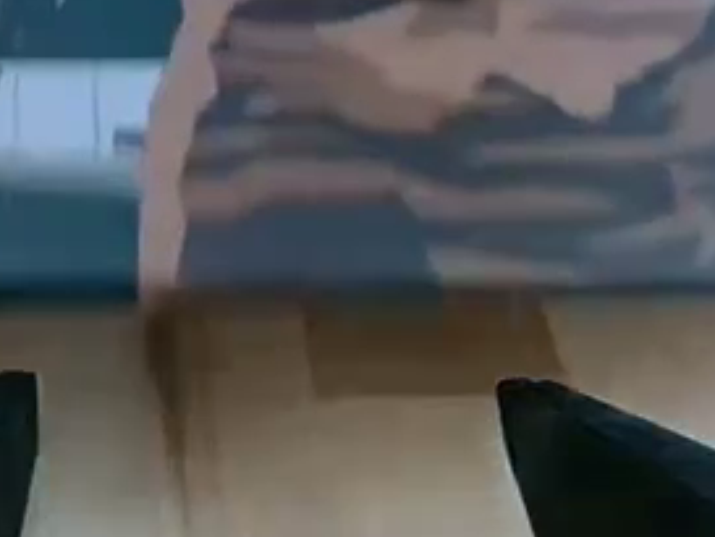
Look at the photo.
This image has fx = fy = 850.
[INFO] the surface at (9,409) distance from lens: 3 inches
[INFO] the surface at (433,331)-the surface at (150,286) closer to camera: The surface at (150,286)
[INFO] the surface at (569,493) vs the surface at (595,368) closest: The surface at (569,493)
